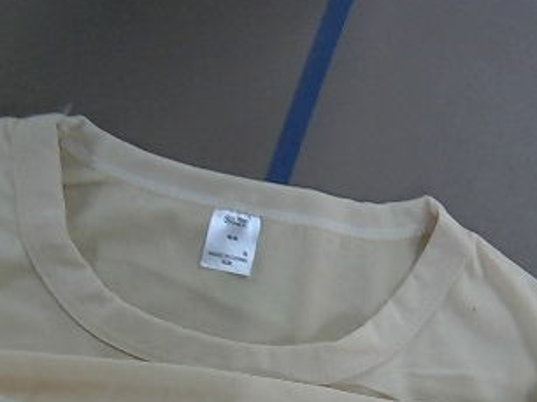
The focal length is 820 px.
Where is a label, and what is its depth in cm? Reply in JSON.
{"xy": [234, 230], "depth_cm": 34.1}
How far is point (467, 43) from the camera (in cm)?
37.0
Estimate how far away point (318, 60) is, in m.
0.359
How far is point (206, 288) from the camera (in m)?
0.337
